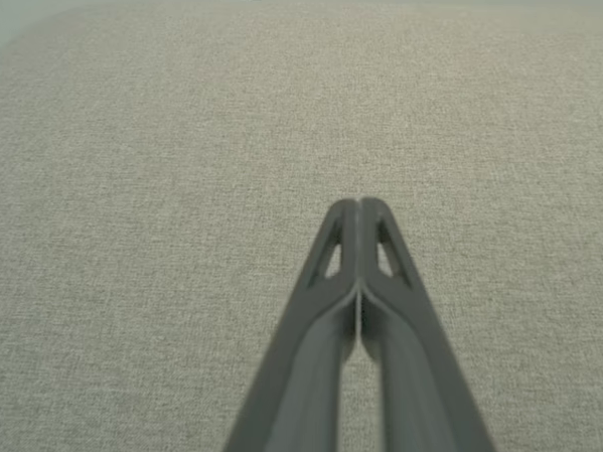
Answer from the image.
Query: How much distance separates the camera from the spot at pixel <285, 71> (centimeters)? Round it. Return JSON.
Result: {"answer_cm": 33}
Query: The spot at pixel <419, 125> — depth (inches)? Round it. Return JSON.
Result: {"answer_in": 11}
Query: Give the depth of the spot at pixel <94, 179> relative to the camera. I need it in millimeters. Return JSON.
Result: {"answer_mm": 271}
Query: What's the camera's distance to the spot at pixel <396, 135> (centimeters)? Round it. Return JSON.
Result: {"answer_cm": 27}
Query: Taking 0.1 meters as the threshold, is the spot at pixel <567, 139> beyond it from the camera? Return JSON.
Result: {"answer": true}
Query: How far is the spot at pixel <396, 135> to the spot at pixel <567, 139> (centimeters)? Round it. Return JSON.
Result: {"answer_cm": 10}
